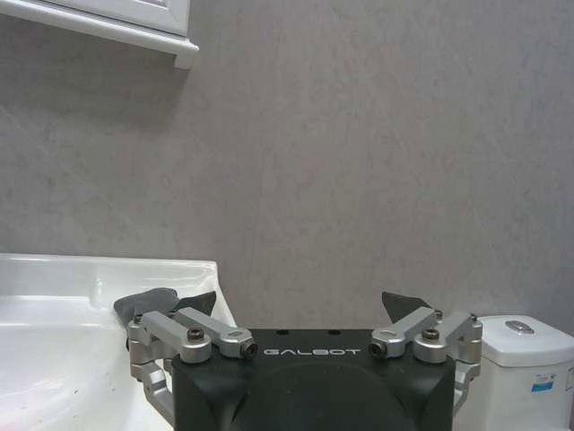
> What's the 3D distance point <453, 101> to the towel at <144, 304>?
roughly 32.6 inches
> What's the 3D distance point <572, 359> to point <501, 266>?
roughly 11.0 inches
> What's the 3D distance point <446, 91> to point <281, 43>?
roughly 17.0 inches
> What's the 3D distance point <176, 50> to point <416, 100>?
roughly 22.0 inches
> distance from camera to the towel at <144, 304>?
roughly 22.4 inches
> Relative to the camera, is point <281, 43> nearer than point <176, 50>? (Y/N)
N
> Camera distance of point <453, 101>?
roughly 33.8 inches
